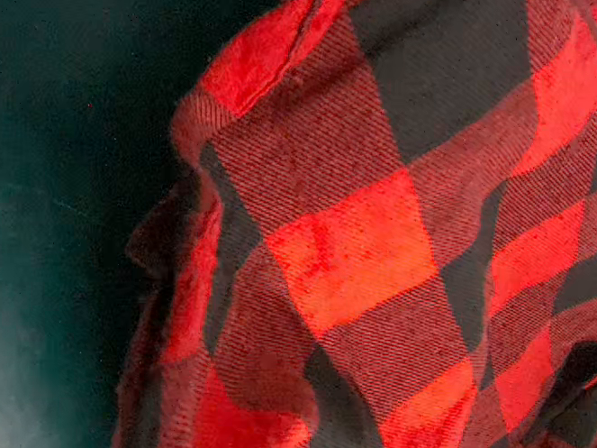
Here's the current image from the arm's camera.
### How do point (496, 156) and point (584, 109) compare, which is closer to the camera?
point (496, 156)

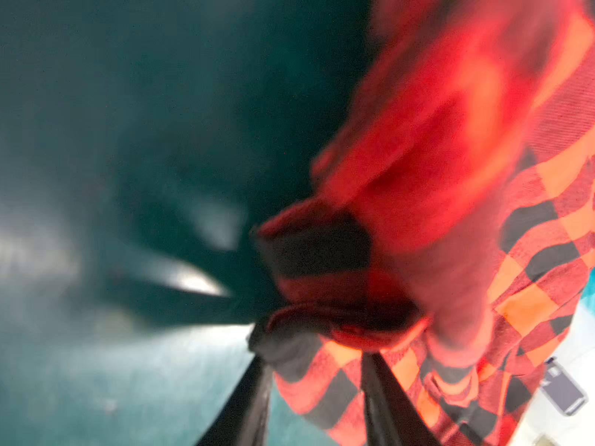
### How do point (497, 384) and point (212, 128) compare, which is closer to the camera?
point (212, 128)

